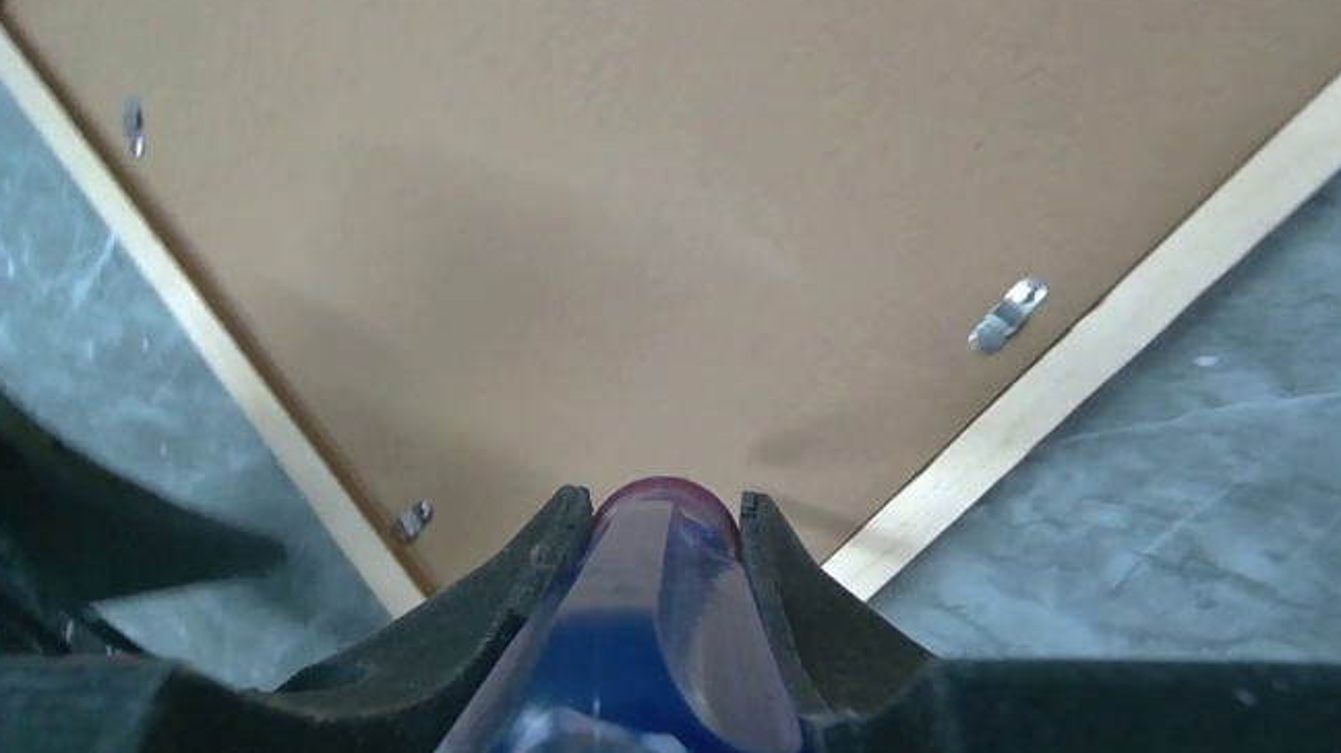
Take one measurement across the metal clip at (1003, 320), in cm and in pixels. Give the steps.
True span ≈ 2.3 cm
Endpoints: (976, 350), (1040, 282)
Apparent span = sqrt((1040 - 976)^2 + (350 - 282)^2) = 93 px
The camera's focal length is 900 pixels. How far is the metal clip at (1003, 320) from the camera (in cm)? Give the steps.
Depth = focal length * true span / apparent span = 900 * 2.3 / 93 = 22.3 cm
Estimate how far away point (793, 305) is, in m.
0.253
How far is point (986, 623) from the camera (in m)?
0.245
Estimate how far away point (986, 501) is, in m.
0.245
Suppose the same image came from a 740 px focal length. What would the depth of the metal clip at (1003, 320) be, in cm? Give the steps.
Depth = focal length * true span / apparent span = 740 * 2.3 / 93 = 18.3 cm
